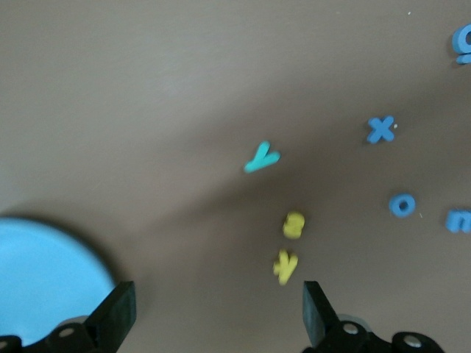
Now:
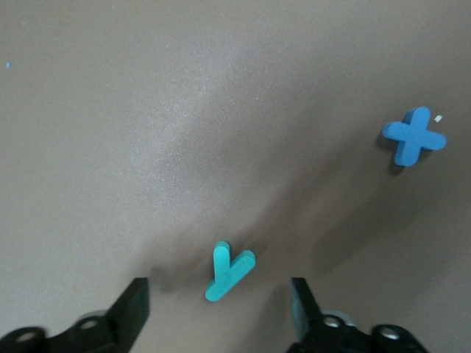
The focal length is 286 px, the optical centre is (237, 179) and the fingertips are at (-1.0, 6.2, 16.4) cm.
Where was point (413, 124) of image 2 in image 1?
[383, 124]
